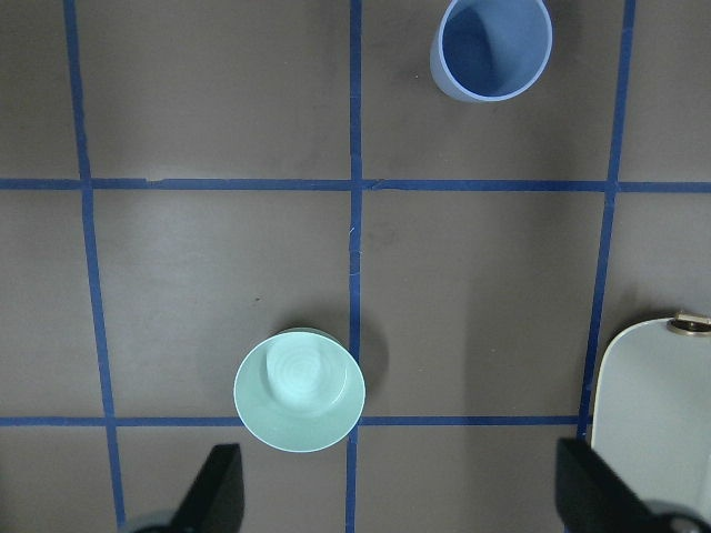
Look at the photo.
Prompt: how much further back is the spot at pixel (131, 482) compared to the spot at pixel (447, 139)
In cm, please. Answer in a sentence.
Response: The additional distance from the camera to the spot at pixel (131, 482), beyond the spot at pixel (447, 139), is 7.3 centimetres.

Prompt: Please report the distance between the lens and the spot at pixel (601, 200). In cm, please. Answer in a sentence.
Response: The scene depth at the spot at pixel (601, 200) is 48.5 centimetres.

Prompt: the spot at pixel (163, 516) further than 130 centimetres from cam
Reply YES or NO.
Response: NO

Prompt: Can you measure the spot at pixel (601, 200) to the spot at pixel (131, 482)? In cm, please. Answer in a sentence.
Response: The spot at pixel (601, 200) and the spot at pixel (131, 482) are 55.2 centimetres apart.

